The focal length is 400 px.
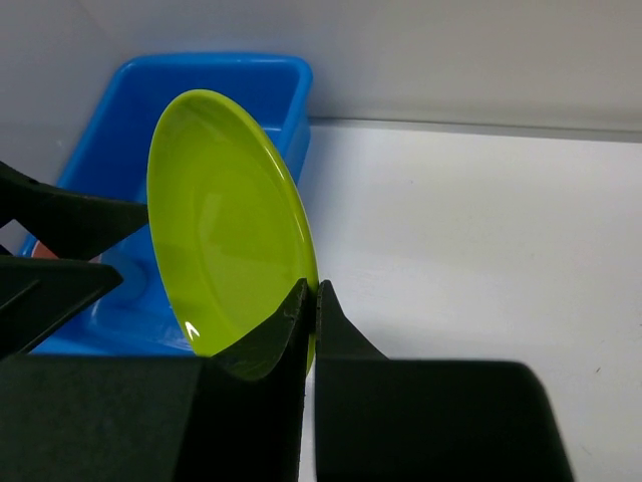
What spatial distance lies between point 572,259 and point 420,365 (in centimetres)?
62.5

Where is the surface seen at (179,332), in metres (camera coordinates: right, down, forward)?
(-0.234, 0.147, 0.608)

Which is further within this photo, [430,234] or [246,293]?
[430,234]

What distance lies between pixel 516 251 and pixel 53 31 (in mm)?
780

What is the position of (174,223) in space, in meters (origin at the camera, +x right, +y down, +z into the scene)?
(-0.091, -0.009, 0.229)

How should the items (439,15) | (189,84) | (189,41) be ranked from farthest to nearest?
1. (189,84)
2. (189,41)
3. (439,15)

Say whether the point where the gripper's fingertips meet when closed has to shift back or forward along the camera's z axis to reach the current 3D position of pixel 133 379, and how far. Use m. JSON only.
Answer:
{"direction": "back", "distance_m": 0.116}

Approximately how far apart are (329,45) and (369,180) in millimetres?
222

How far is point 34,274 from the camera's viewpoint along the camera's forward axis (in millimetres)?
192

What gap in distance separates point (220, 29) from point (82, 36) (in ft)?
0.779

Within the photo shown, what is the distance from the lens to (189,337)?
23.0 centimetres

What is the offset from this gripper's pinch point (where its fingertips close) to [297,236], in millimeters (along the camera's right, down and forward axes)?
(-6, -20, 1)

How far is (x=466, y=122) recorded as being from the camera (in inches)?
27.28

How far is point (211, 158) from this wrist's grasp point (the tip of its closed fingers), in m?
0.094

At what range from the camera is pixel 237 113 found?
15.6 cm

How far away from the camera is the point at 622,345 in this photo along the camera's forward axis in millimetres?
503

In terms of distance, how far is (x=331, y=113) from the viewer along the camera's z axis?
2.460ft

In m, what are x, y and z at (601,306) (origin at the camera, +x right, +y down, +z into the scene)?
(0.367, 0.093, 0.526)

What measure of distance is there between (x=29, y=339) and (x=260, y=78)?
559 mm

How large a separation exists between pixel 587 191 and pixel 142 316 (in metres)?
0.729

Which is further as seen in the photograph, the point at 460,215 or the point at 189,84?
the point at 189,84

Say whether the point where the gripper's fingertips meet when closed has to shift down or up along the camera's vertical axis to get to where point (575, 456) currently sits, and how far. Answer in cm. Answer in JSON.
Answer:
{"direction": "down", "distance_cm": 24.2}

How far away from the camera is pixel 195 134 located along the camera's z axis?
7.71 inches

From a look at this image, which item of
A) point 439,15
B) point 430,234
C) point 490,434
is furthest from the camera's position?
point 430,234

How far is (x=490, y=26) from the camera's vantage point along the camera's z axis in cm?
51.7

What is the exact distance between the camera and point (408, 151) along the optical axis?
2.250 ft

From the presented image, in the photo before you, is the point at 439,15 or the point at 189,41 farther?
the point at 189,41
